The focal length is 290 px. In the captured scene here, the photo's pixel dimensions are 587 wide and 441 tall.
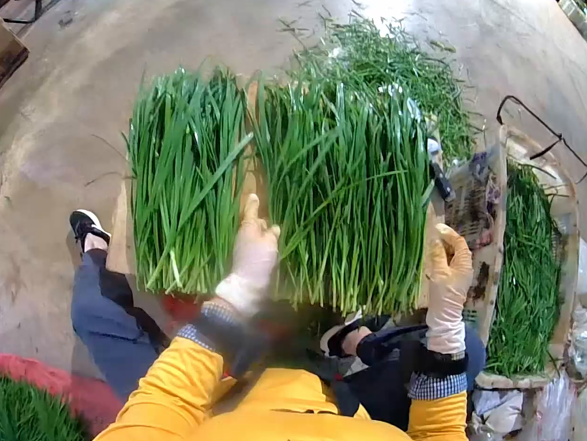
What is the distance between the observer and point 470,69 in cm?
115.6

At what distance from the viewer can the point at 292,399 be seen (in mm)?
309

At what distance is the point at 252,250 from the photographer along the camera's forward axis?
0.379 metres

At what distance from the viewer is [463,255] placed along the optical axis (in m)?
0.351

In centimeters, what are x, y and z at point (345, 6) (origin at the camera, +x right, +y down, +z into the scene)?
(27.9, -103.1, 110.9)

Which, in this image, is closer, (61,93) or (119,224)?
(119,224)

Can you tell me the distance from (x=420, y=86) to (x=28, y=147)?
1615 mm

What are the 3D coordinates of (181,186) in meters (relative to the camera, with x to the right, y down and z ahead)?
(-0.176, -0.054, 0.432)

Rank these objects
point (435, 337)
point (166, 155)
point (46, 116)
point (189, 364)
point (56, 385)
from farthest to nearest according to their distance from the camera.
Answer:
1. point (46, 116)
2. point (56, 385)
3. point (166, 155)
4. point (435, 337)
5. point (189, 364)

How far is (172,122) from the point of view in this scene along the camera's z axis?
17.95 inches

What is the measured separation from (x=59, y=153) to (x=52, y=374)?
840 millimetres

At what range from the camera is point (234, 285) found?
1.152 feet

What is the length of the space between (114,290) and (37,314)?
1.951 feet

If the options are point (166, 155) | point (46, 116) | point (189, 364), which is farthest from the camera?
point (46, 116)

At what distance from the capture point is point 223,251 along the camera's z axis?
42.9cm

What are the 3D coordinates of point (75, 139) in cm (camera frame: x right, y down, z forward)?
(-82.0, -31.9, 84.3)

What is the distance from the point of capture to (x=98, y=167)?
831 millimetres

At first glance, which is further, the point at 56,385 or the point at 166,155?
the point at 56,385

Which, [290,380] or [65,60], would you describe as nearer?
[290,380]

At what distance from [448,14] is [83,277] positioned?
6.948 ft

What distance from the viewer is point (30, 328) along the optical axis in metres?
0.658

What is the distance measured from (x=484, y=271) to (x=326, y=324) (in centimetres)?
46.3

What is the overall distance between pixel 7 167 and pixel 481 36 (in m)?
2.646
